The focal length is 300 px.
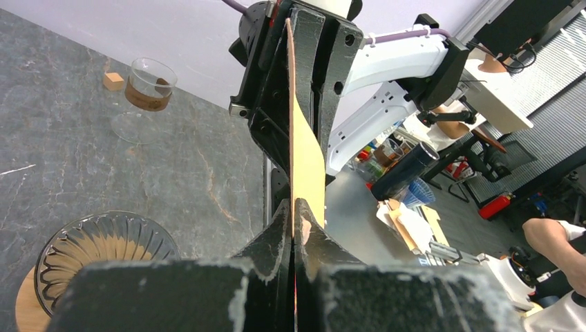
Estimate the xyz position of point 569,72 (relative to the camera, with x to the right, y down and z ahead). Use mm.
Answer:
(3052, -1063, 3331)

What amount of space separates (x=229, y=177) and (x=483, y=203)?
4.328m

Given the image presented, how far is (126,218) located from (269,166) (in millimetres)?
449

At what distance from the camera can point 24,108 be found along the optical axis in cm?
47.0

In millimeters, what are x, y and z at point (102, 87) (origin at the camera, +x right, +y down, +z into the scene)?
(-389, -158, 591)

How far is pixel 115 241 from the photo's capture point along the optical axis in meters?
0.293

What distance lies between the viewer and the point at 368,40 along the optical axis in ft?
1.194

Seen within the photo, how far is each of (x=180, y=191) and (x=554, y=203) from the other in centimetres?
451.0

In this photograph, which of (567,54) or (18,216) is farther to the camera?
(567,54)

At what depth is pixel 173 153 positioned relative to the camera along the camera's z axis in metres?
0.580

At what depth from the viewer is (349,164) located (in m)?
0.957

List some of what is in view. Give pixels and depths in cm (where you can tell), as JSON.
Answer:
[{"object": "glass cup", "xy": [146, 90]}, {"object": "dripper", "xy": [103, 248], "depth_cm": 28.8}, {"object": "filter", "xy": [305, 158]}]

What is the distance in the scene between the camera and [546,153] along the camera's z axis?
11.499ft

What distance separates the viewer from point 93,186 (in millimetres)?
449

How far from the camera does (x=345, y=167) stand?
92.7 cm

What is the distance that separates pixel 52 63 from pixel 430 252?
3.256ft

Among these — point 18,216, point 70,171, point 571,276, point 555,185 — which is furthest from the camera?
point 555,185

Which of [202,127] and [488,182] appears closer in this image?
[202,127]
